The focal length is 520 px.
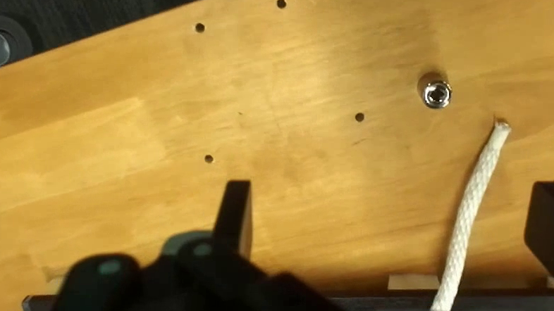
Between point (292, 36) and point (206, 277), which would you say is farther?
point (292, 36)

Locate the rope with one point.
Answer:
(467,214)

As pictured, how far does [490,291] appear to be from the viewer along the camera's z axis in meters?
0.516

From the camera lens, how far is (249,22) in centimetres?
48.4

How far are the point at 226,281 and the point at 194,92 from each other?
1.395 feet

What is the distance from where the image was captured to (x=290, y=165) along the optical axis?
1.756 ft

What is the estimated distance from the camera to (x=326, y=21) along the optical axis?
0.476 metres

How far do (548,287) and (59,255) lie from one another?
546mm

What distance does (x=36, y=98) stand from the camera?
533mm

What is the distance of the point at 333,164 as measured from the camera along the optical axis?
20.87 inches

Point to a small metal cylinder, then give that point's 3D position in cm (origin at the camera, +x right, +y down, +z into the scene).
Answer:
[436, 94], at (14.7, -5.6, 46.9)

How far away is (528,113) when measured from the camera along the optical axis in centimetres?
48.9

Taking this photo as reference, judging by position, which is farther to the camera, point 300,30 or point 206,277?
point 300,30

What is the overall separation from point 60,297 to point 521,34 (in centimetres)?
47.0

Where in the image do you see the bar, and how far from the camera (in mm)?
(506, 307), 507 mm

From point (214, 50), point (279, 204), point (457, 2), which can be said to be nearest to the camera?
point (457, 2)

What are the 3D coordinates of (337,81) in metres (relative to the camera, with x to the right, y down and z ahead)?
(0.059, -0.072, 0.496)

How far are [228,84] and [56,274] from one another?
1.028 ft

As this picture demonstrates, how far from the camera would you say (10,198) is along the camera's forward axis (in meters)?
0.580

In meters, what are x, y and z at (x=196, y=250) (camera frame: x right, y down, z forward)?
(-0.018, 0.021, 0.115)
